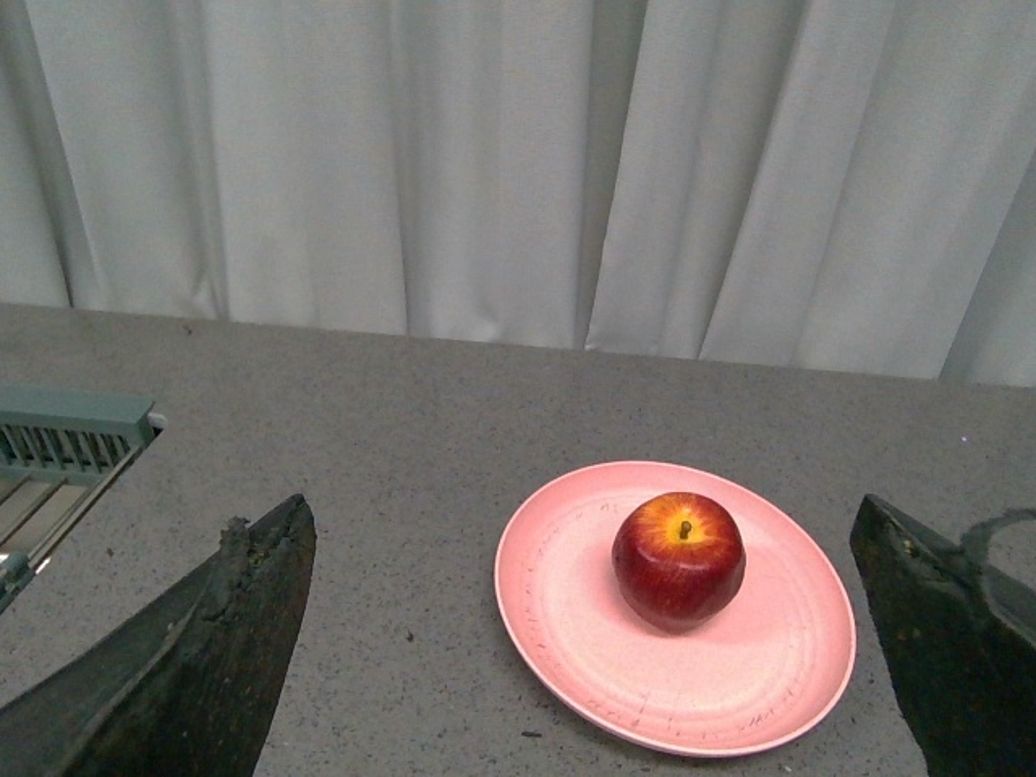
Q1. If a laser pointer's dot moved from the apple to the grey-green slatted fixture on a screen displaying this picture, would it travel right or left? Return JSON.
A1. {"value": "left"}

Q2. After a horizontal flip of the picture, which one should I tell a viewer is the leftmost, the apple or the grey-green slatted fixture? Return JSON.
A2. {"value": "the apple"}

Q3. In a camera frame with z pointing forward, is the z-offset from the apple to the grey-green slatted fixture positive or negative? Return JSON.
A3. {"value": "positive"}

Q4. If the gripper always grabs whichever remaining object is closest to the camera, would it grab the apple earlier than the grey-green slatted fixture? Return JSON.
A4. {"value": "yes"}

